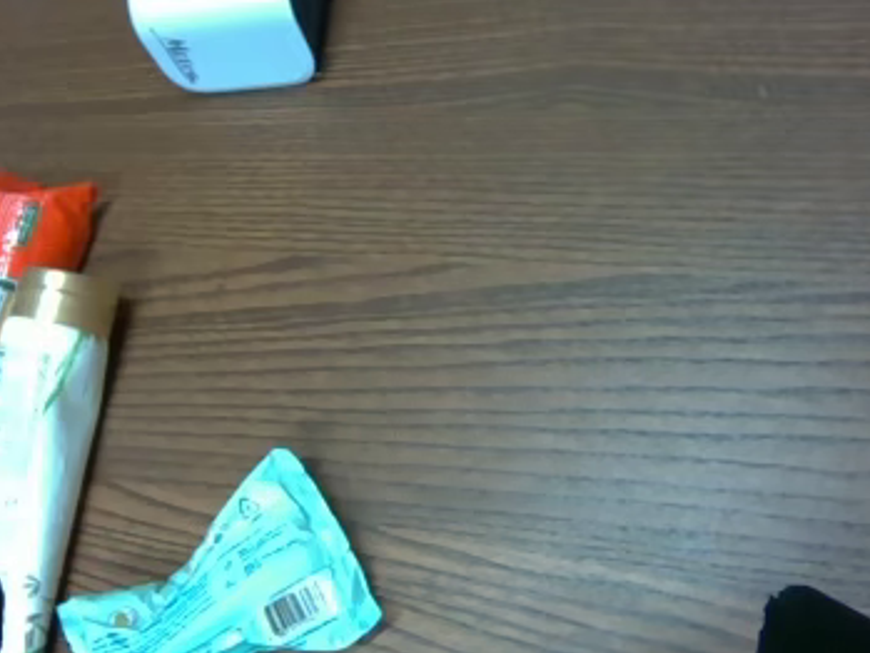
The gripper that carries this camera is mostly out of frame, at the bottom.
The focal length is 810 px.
Distance from the end of the fingers to the package located at 267,594, please.

236 mm

